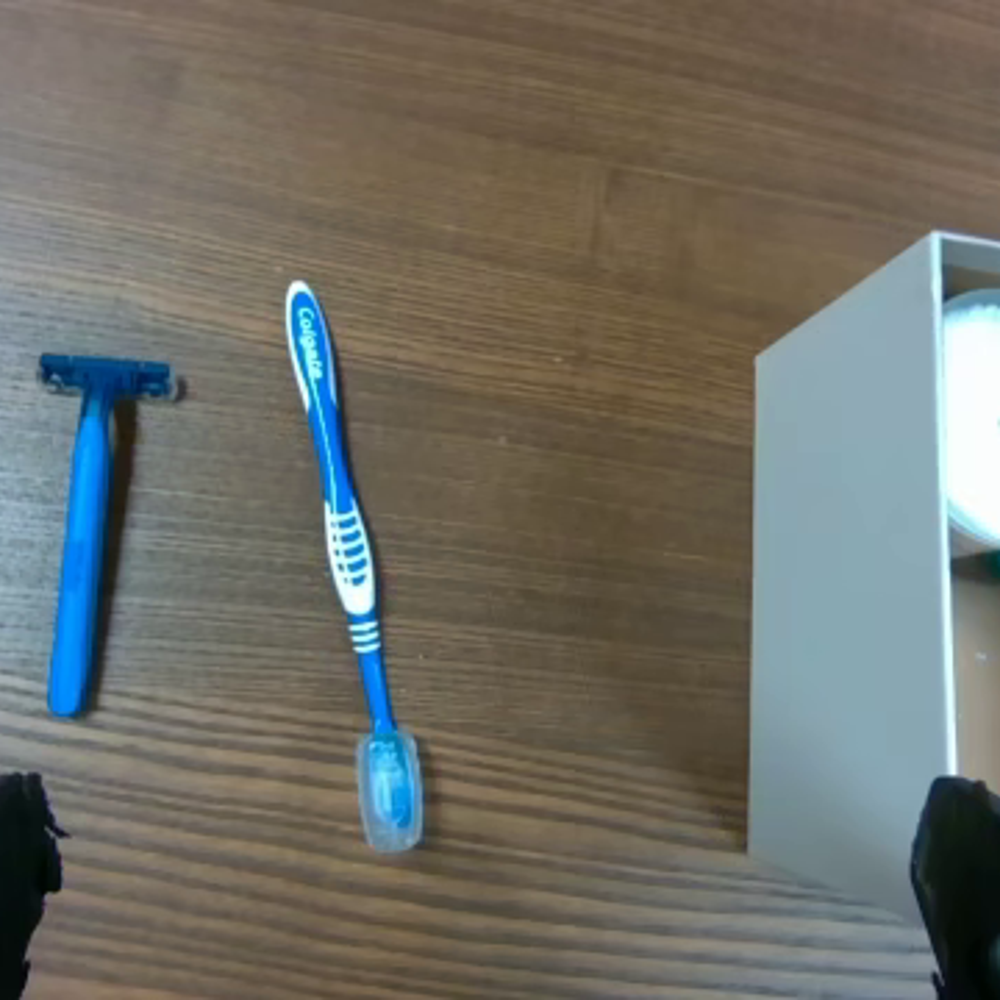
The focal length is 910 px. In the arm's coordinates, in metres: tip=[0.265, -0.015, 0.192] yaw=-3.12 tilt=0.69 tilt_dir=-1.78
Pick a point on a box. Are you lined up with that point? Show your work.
Box: pixel (851, 581)
Spot straight below the gripper: (366, 738)
Offset right in the image ≈ 0.137 m
Offset up in the image ≈ 0.047 m
Image right, in the arm's axes = (cos(yaw), sin(yaw)) = (cos(-3.12), sin(-3.12)) = (-1.000, -0.022)
Image up, in the arm's axes = (-sin(yaw), cos(yaw)) = (0.022, -1.000)
Move = offset right × image right + offset up × image up = 0.137 × (-1.000, -0.022) + 0.047 × (0.022, -1.000) = (-0.136, -0.050) m
Target = tip + move = (0.265, -0.015) + (-0.136, -0.050) = (0.129, -0.065) m
Distance to move = √((-0.136)² + (-0.050)²) = 0.145 m
Lined up (within 0.02 m)? 0.145 ≥ 0.02, so no
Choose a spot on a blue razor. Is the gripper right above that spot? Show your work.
Blue razor: pixel (90, 543)
Spot straight below the gripper: (366, 738)
Offset right in the image ≈ -0.086 m
Offset up in the image ≈ 0.057 m
Image right, in the arm's axes = (cos(yaw), sin(yaw)) = (cos(-3.12), sin(-3.12)) = (-1.000, -0.022)
Image up, in the arm's axes = (-sin(yaw), cos(yaw)) = (0.022, -1.000)
Move = offset right × image right + offset up × image up = -0.086 × (-1.000, -0.022) + 0.057 × (0.022, -1.000) = (0.087, -0.055) m
Target = tip + move = (0.265, -0.015) + (0.087, -0.055) = (0.352, -0.070) m
Distance to move = √(0.087² + (-0.055)²) = 0.103 m
Lined up (within 0.02 m)? 0.103 ≥ 0.02, so no
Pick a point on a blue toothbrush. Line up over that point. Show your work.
Blue toothbrush: pixel (348, 556)
Spot straight below the gripper: (366, 738)
Offset right in the image ≈ -0.008 m
Offset up in the image ≈ 0.056 m
Image right, in the arm's axes = (cos(yaw), sin(yaw)) = (cos(-3.12), sin(-3.12)) = (-1.000, -0.022)
Image up, in the arm's axes = (-sin(yaw), cos(yaw)) = (0.022, -1.000)
Move = offset right × image right + offset up × image up = -0.008 × (-1.000, -0.022) + 0.056 × (0.022, -1.000) = (0.009, -0.056) m
Target = tip + move = (0.265, -0.015) + (0.009, -0.056) = (0.274, -0.071) m
Distance to move = √(0.009² + (-0.056)²) = 0.057 m
Lined up before moving (within 0.02 m)? 0.057 ≥ 0.02, so no
